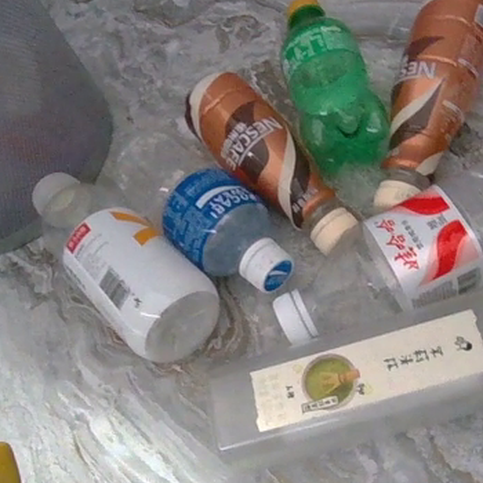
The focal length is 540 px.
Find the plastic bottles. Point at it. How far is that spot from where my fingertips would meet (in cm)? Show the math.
Where the fingertips would meet: pixel (281, 465), depth ≈ 9.3 cm
Plastic bottles: pixel (336, 101), depth ≈ 36.9 cm
Forward = object depth − fingertip depth = 36.9 − 9.3 = 27.6 cm
Right of the fingertips ≈ 4.1 cm
Down from the fingertips ≈ -14.5 cm
Distance = √(forward² + right² + down²) = √(27.6² + 4.1² + (-14.5)²) = 31.4 cm
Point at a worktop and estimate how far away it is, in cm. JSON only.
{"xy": [40, 387], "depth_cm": 39.8}
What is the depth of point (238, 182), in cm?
37.0
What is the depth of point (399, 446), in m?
0.314
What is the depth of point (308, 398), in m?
0.282
